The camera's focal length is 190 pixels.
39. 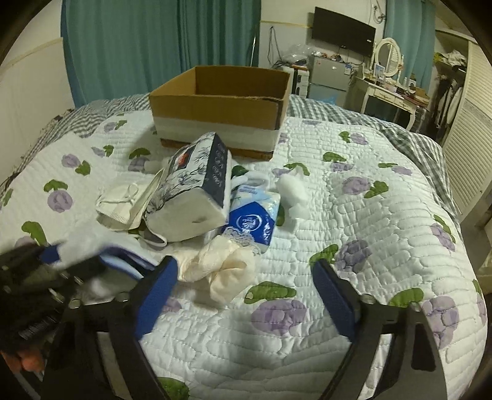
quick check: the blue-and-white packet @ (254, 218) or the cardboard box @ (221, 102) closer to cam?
the blue-and-white packet
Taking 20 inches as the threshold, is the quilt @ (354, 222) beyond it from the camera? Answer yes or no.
no
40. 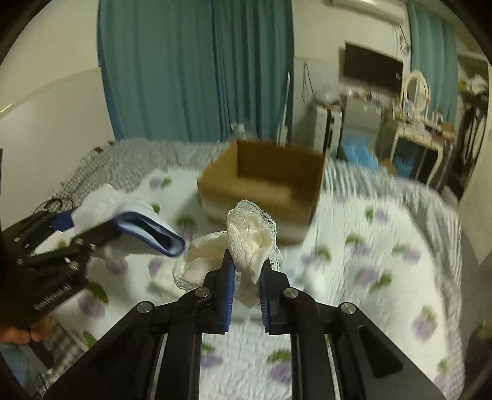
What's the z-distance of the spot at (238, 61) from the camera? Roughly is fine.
69 inches
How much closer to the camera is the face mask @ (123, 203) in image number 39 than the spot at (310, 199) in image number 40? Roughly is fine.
9 inches
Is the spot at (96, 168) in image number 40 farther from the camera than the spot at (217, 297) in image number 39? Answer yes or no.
yes
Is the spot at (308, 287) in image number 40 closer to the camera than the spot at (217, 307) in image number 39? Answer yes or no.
no
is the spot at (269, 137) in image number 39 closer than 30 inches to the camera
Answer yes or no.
yes
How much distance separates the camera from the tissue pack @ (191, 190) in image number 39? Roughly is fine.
6 inches
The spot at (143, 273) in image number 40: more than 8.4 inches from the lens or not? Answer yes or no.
yes
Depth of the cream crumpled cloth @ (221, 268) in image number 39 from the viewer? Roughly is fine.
6 inches
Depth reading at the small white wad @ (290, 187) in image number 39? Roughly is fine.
9 inches
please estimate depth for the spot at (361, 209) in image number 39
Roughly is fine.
8 inches
